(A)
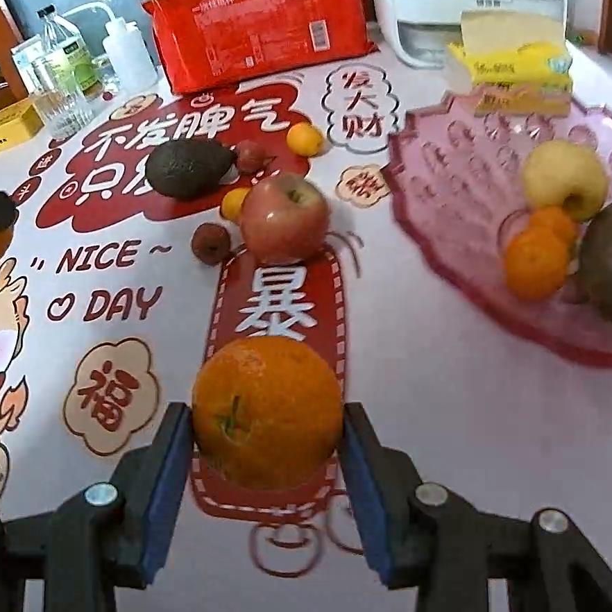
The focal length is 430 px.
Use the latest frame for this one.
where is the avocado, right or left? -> Left
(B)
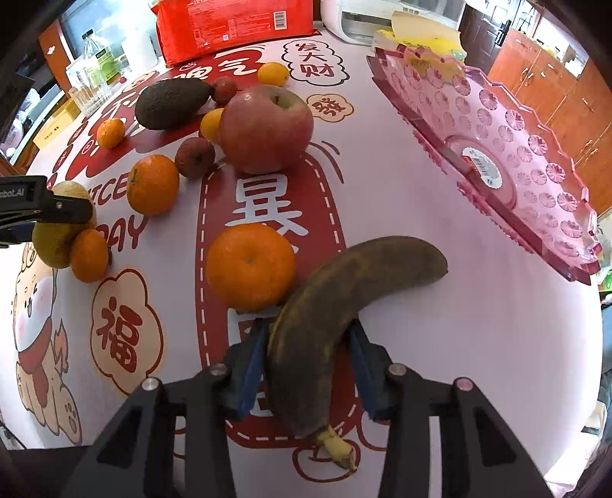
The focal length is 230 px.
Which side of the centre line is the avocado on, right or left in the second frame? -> Left
